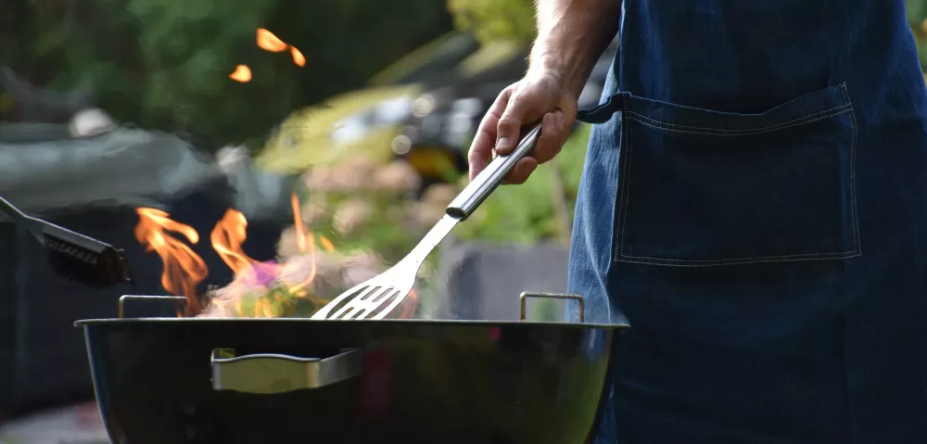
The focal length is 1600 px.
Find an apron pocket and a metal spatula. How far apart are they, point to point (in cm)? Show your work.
Apron pocket: pixel (738, 183), depth ≈ 181.5 cm
Metal spatula: pixel (413, 260), depth ≈ 167.7 cm
Gap across the image ≈ 37.3 cm
Depth gap = 181.5 - 167.7 = 13.8 cm
Total distance = √(gap across the image² + depth gap²) = √(37.3² + 13.8²) = 39.8 cm
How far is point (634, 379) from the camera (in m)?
1.88
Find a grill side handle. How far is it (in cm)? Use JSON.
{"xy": [282, 371], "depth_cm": 142.8}
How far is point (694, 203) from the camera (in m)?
1.83
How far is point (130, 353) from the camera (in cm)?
150.8
